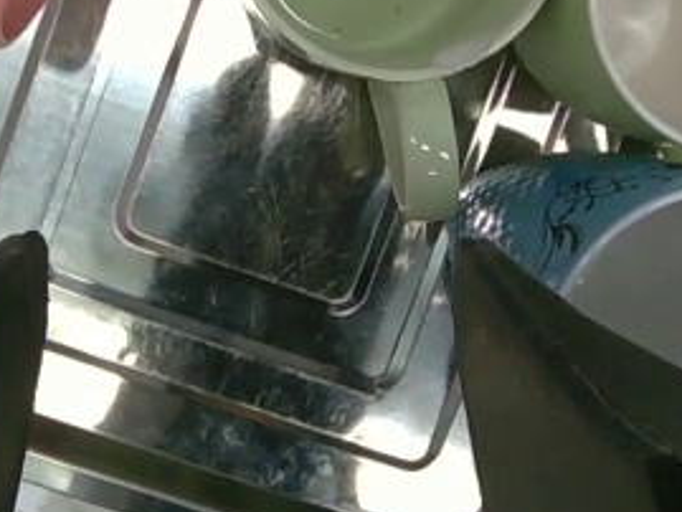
Estimate the depth separation of point <472, 79> relative to point <589, 465>. Round it. Spell it out. twenty-five centimetres
Estimate how far from the lens point <404, 247> is. Round it. Spell it out. thirty-five centimetres
How much distance separates the camera from point <153, 100>? Round it. Spell it out. thirty-three centimetres
